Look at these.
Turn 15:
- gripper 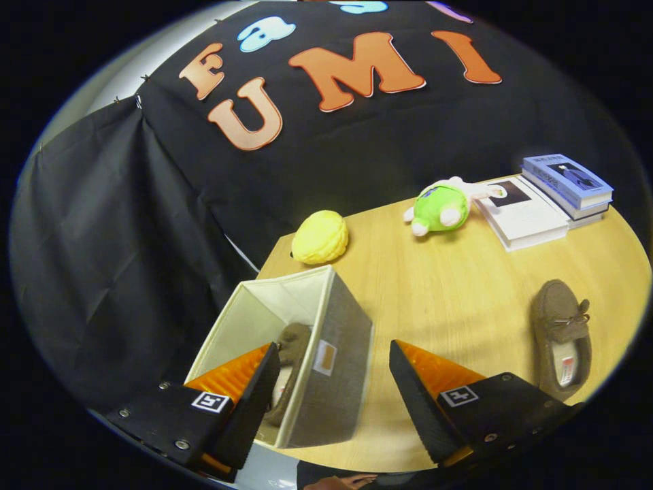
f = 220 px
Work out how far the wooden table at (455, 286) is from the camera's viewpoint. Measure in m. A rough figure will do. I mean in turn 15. 0.34 meters
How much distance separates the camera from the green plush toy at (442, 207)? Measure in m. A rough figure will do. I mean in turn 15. 0.40 meters
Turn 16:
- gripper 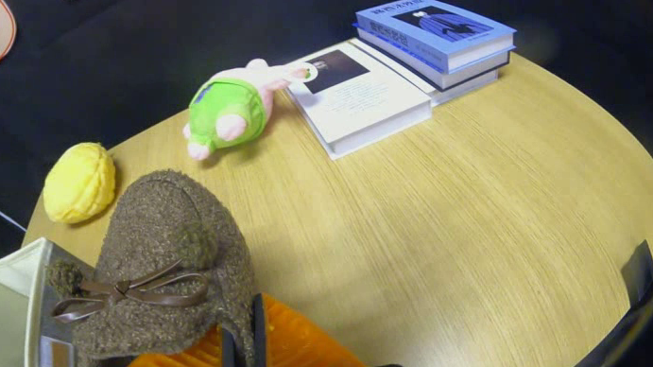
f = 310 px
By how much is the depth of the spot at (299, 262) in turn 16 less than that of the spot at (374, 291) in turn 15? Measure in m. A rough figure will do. 0.10 meters
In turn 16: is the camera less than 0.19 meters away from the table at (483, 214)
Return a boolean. false
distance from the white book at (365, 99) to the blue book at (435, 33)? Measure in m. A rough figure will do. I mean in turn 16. 0.17 meters
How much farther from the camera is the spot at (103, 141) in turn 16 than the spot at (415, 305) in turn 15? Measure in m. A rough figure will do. 0.31 meters
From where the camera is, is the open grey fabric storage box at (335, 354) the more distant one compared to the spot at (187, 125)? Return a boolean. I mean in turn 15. false
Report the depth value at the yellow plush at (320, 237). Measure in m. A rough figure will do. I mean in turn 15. 0.54 meters
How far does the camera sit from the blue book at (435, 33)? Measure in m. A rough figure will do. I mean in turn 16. 0.40 meters
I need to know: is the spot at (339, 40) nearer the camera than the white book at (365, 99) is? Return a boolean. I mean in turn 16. false
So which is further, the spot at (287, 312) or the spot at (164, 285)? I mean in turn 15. the spot at (164, 285)
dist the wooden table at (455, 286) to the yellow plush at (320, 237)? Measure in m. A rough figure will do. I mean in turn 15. 0.33 meters
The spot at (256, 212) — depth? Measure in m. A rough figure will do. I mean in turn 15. 0.94 meters
